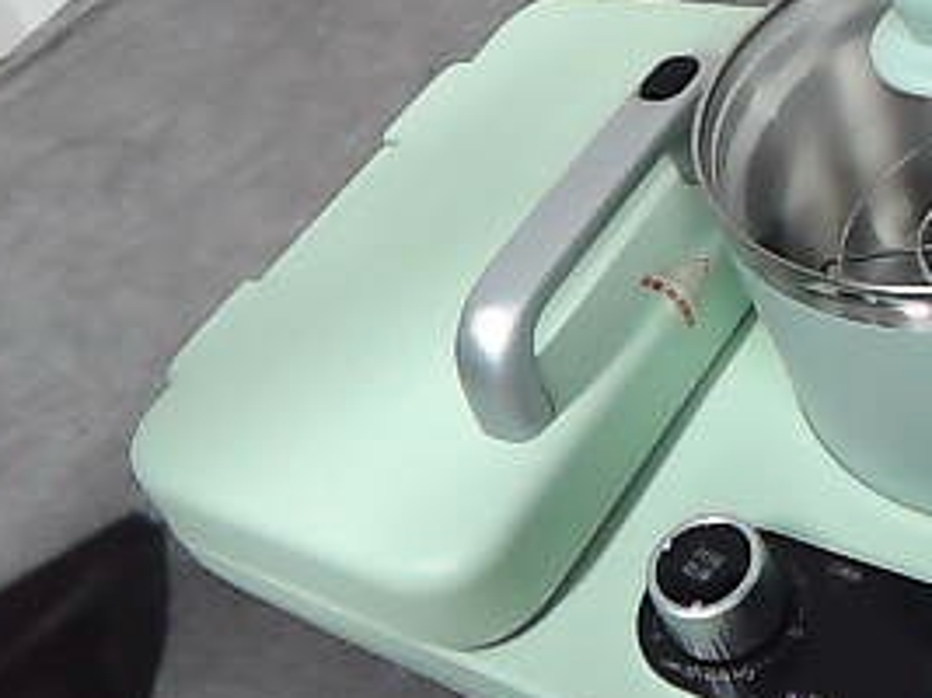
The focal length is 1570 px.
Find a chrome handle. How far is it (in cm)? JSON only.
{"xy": [497, 364], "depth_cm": 43.8}
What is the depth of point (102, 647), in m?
0.109
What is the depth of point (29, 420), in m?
0.680
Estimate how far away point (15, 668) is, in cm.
9.8
